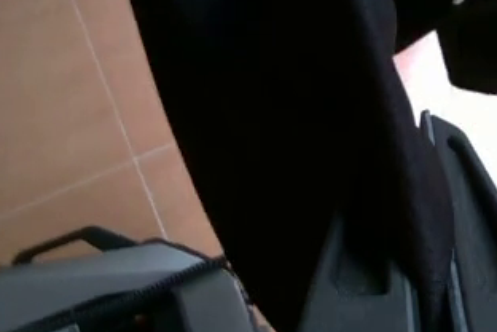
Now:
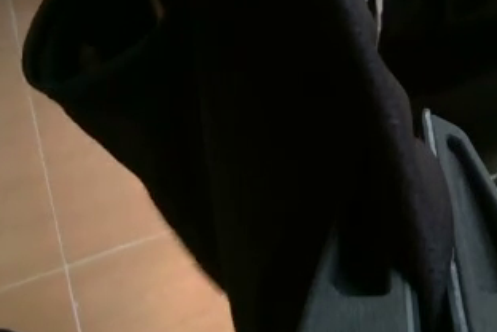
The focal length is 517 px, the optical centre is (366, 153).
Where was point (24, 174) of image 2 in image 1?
[78, 68]
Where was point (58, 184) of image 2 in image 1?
[112, 76]
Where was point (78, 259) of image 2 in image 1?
[146, 151]
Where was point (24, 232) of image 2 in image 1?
[89, 126]
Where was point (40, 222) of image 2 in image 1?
[103, 116]
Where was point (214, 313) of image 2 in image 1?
hidden
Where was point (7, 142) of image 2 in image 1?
[54, 35]
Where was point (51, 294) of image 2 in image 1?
[127, 186]
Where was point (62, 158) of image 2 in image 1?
[112, 49]
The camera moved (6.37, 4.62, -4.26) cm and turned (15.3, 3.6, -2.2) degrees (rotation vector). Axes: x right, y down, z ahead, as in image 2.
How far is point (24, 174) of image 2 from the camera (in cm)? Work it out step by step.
Same point in image 1: (78, 68)
Lens distortion: small
Corrected for the turn = (78, 68) rotated by (-15.3, -3.6, 2.2) degrees = (38, 194)
Parallax in y = 194 − 174 = 20 px
Pixels from centre = 194 − 153 = 41 px
Depth = (focal length × move down − pixels from centre × move ahead) / parallax = (517 × 4.62 − 41 × (-4.26)) / 20 = (2388.54 − (-174.66)) / 20 = 2563.2 / 20 = 128.2 cm
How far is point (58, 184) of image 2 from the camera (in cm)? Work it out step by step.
Same point in image 1: (112, 76)
Lens distortion: small
Corrected for the turn = (112, 76) rotated by (-15.3, -3.6, 2.2) degrees = (73, 204)
Parallax in y = 204 − 184 = 20 px
Pixels from centre = 204 − 153 = 51 px
Depth = (focal length × move down − pixels from centre × move ahead) / parallax = (517 × 4.62 − 51 × (-4.26)) / 20 = (2388.54 − (-217.26)) / 20 = 2605.8 / 20 = 130.3 cm
